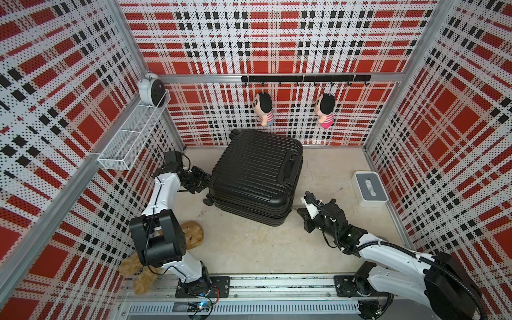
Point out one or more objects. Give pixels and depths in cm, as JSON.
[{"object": "white grey tissue box", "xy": [369, 191], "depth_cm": 97.0}, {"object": "white alarm clock", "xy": [152, 90], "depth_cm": 79.5}, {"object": "white wire mesh shelf", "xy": [123, 150], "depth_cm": 70.5}]
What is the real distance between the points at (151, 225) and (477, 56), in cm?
108.2
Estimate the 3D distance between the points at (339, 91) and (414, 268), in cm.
82.4
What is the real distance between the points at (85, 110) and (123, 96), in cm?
19.5
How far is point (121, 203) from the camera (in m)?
0.76
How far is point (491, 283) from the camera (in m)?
0.59
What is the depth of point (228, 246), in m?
0.86
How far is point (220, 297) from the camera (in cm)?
72.7
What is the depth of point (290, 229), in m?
0.90
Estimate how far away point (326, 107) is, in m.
0.97
